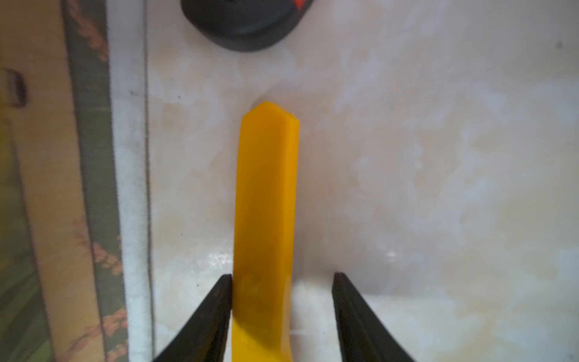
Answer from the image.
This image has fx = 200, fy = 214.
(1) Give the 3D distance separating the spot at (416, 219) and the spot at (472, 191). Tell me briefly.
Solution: About 0.023 m.
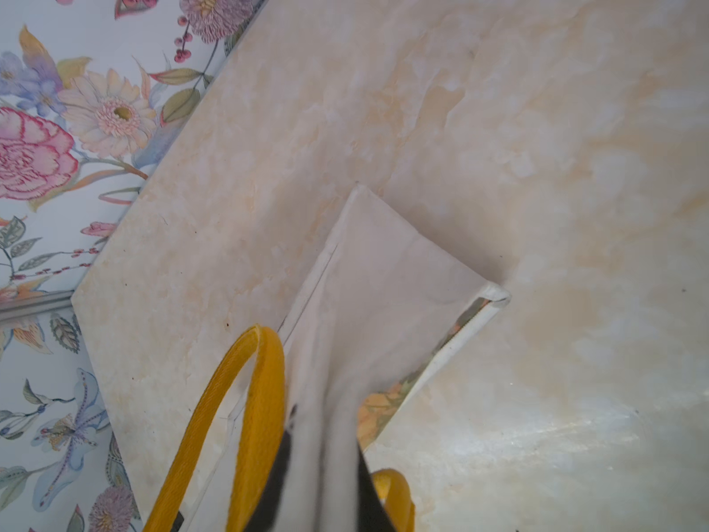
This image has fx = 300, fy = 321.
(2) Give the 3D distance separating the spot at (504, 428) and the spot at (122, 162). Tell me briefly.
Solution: About 0.572 m.
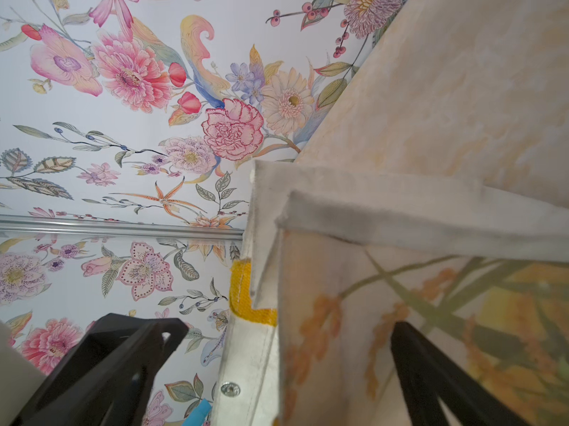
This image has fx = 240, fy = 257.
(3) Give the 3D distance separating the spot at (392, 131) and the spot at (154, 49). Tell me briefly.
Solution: About 0.361 m.
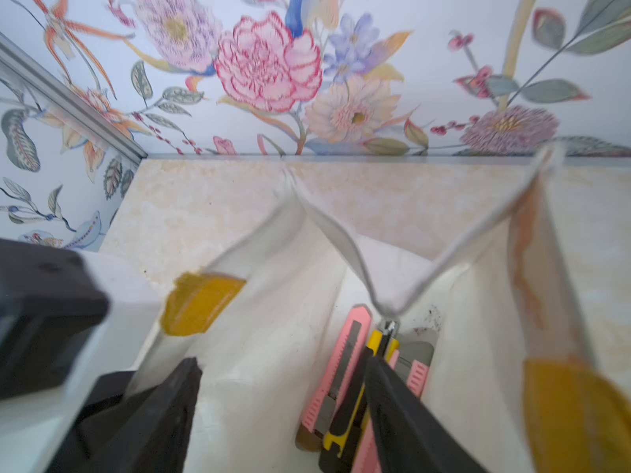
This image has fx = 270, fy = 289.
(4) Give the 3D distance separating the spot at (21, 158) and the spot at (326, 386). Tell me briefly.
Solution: About 0.618 m.
